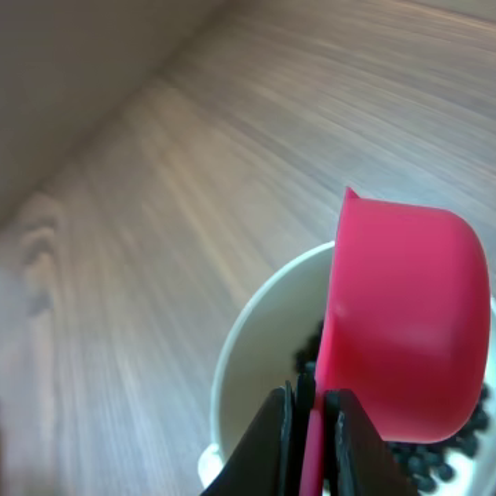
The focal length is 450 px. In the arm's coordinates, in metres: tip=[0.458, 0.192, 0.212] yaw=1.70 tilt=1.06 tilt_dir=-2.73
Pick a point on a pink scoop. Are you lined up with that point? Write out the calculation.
Pink scoop: pixel (430, 360)
Going straight down, the gripper lands at: (312, 411)
Gap right in the image ~ 0.019 m
Gap up in the image ~ 0.018 m
Image right, in the arm's axes = (cos(yaw), sin(yaw)) = (cos(1.70), sin(1.70)) = (-0.129, 0.992)
Image up, in the arm's axes = (-sin(yaw), cos(yaw)) = (-0.992, -0.129)
Move = gap right * image right + gap up * image up = 0.019 * (-0.129, 0.992) + 0.018 * (-0.992, -0.129) = (-0.020, 0.017) m
New position = tip + move = (0.458, 0.192) + (-0.020, 0.017) = (0.438, 0.209) m
Length of the move = sqrt((-0.020)**2 + 0.017**2) = 0.026 m
Lined up (within 0.02 m)? 0.026 >= 0.02, so no
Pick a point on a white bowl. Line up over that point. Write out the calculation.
White bowl: pixel (277, 323)
Going straight down, the gripper lands at: (312, 411)
Gap right in the image ~ -0.102 m
Gap up in the image ~ 0.094 m
Image right, in the arm's axes = (cos(yaw), sin(yaw)) = (cos(1.70), sin(1.70)) = (-0.129, 0.992)
Image up, in the arm's axes = (-sin(yaw), cos(yaw)) = (-0.992, -0.129)
Move = gap right * image right + gap up * image up = -0.102 * (-0.129, 0.992) + 0.094 * (-0.992, -0.129) = (-0.080, -0.113) m
New position = tip + move = (0.458, 0.192) + (-0.080, -0.113) = (0.378, 0.079) m
Length of the move = sqrt((-0.080)**2 + (-0.113)**2) = 0.138 m
Lined up already (within 0.02 m)? 0.138 >= 0.02, so no
